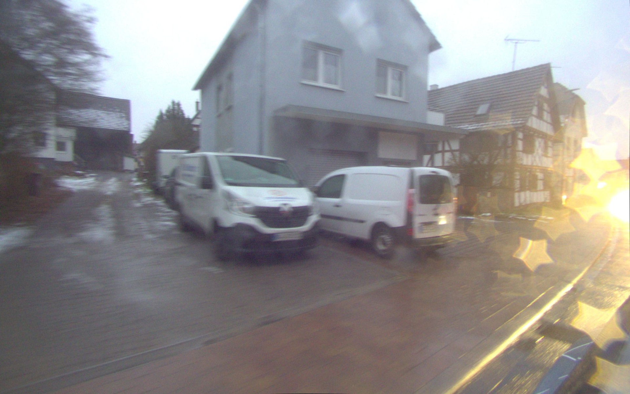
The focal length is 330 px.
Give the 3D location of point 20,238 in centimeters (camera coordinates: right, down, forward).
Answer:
(-580, 87, 650)

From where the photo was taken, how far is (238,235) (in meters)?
5.22

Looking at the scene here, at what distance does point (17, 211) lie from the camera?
9136 mm

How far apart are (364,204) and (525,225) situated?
9305 mm

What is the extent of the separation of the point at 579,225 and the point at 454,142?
29.8 ft

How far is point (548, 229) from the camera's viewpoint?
38.8 feet

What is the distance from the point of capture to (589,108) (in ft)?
91.1

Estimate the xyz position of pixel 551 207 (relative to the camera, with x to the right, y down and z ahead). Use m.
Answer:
(14.87, 0.87, 20.09)

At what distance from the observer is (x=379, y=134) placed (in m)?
11.4

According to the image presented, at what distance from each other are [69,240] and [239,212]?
4.19 metres

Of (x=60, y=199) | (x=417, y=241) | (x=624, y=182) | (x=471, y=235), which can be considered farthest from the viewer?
(x=624, y=182)

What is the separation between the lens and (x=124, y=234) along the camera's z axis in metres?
7.76

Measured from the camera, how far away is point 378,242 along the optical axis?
21.3ft

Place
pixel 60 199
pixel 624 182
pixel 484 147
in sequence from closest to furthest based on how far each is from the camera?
pixel 60 199
pixel 484 147
pixel 624 182

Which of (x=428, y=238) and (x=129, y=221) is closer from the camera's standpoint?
(x=428, y=238)

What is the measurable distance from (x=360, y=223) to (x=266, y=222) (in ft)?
7.79

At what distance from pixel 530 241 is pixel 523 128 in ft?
40.8

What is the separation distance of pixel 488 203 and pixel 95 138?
1788 inches

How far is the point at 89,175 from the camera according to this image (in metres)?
30.6

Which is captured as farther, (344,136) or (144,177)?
(144,177)

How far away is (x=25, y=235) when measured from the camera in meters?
6.79

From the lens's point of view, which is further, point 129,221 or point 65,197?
point 65,197

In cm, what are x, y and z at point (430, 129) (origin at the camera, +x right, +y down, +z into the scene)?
(447, -227, 1212)
